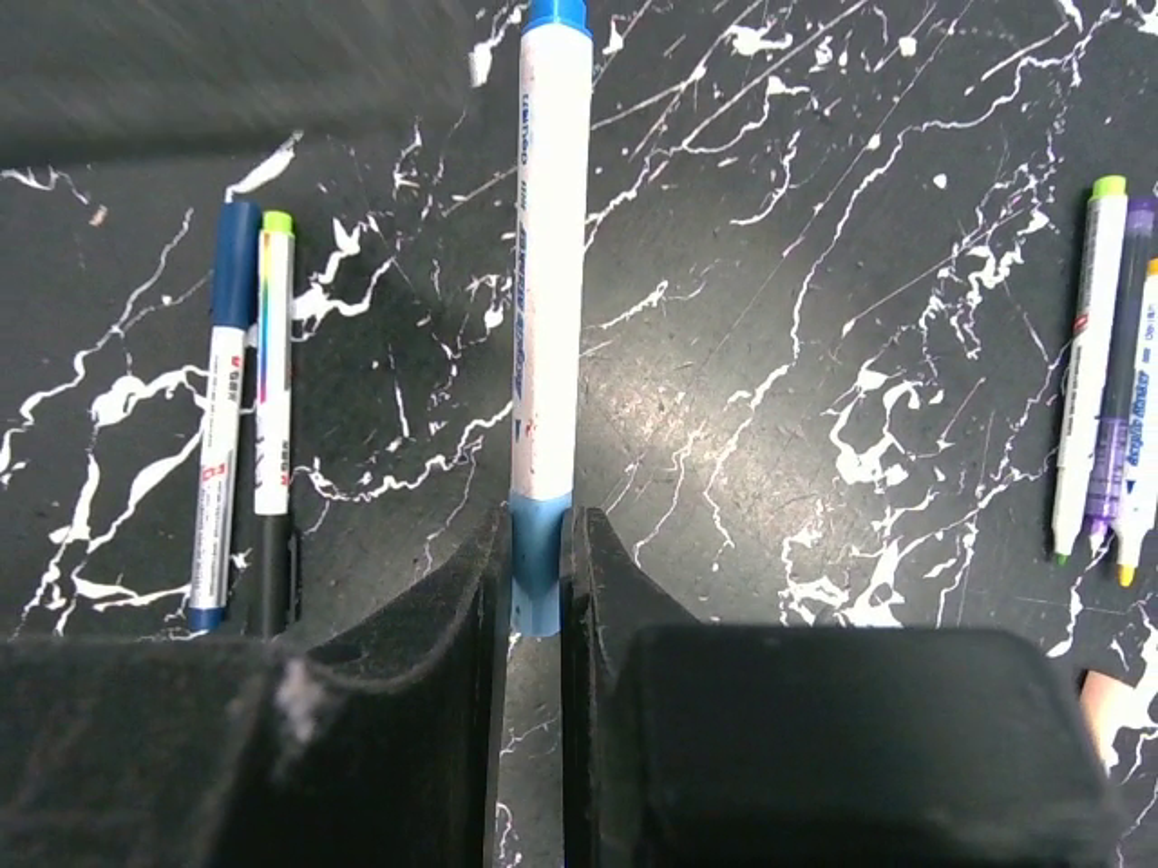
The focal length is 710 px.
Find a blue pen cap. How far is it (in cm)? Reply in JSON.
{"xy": [239, 226], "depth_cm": 23.3}
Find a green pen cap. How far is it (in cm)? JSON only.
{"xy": [1111, 185], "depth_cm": 23.7}
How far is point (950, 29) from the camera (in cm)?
24.6
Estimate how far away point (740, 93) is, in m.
0.245
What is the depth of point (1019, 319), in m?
0.245
